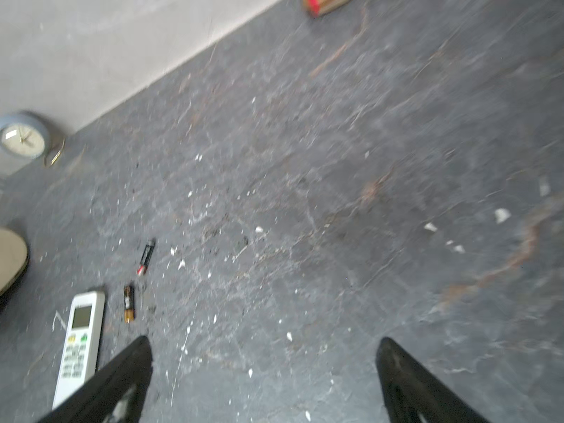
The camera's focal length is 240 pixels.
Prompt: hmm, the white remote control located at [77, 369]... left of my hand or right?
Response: left

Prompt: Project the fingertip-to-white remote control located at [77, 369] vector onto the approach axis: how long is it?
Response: ~12.4cm

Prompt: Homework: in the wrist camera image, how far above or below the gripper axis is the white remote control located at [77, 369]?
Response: down 21.2cm

